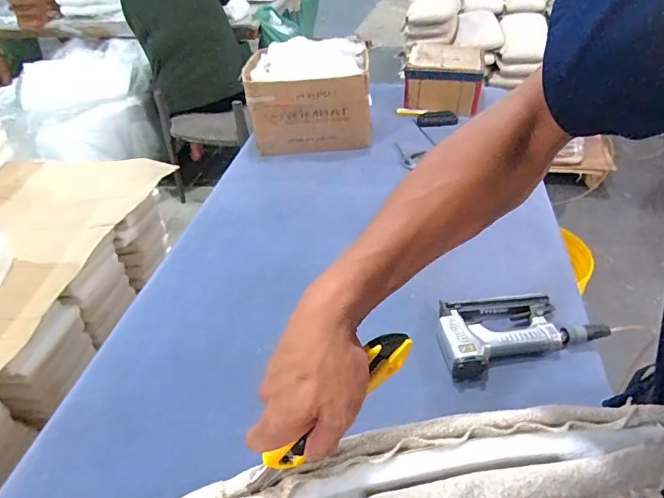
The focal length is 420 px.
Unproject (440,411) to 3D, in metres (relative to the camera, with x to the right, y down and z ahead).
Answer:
(0.148, 0.222, 0.576)

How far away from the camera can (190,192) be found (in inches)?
94.01

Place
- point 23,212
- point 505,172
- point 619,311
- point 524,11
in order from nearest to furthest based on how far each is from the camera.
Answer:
point 505,172, point 23,212, point 619,311, point 524,11

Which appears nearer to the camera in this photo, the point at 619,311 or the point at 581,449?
the point at 581,449

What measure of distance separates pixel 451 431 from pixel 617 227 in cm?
209.2

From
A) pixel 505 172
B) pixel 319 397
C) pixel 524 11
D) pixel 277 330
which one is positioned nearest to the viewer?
pixel 319 397

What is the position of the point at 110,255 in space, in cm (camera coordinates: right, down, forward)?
(-63.9, 1.7, 123.8)

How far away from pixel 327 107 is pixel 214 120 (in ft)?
4.199

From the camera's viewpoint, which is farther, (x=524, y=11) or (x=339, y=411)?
(x=524, y=11)

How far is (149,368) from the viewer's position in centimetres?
65.1

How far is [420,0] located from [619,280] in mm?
1544

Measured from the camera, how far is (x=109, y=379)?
640 mm

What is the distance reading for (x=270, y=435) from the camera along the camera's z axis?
299 mm

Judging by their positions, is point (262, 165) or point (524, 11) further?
point (524, 11)

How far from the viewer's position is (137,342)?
2.279ft

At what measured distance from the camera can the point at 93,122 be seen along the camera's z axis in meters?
2.132

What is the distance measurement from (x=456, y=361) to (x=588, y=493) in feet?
0.890

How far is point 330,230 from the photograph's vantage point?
91.0 cm

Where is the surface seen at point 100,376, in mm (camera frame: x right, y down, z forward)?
(-350, 192, 647)

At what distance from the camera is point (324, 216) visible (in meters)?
0.943

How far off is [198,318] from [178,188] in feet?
5.994

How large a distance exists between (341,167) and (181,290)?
495 mm

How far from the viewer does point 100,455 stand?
21.92 inches
